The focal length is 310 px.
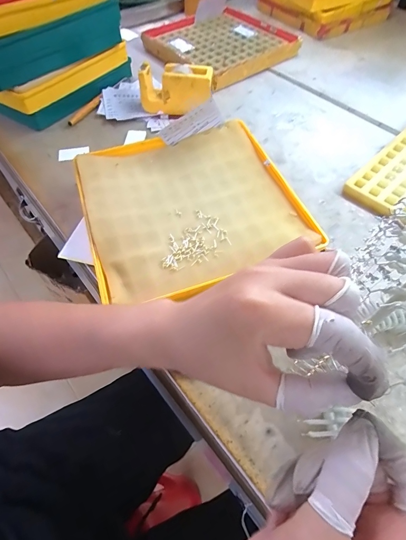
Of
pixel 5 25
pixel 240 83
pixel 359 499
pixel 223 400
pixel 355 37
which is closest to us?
pixel 359 499

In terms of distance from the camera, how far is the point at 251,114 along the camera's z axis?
61.0cm

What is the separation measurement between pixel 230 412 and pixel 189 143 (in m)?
0.39

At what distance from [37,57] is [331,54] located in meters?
0.68

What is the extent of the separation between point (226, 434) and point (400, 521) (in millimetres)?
170

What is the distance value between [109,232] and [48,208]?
14.1 centimetres

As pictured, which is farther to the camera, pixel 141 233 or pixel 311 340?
pixel 141 233

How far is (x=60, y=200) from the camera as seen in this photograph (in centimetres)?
44.9

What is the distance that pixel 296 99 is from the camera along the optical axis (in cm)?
64.0

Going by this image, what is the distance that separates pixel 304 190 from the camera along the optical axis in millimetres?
491

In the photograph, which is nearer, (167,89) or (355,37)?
(167,89)

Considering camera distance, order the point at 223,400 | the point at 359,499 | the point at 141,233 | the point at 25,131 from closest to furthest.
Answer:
the point at 359,499 → the point at 223,400 → the point at 141,233 → the point at 25,131

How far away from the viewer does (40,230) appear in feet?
3.98

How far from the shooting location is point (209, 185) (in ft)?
1.44

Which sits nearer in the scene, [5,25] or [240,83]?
[5,25]

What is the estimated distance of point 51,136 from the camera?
0.56 m

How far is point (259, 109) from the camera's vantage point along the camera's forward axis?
24.42 inches

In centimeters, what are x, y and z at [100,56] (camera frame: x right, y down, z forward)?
(-19.7, -41.1, 58.9)

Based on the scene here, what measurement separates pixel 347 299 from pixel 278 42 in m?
0.84

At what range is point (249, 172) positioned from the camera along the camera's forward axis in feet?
1.47

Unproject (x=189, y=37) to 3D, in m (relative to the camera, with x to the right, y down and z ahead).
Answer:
(-0.035, -0.583, 0.768)

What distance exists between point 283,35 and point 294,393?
91.4 centimetres

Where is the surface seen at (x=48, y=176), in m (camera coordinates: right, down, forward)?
(-0.255, -0.154, 0.504)
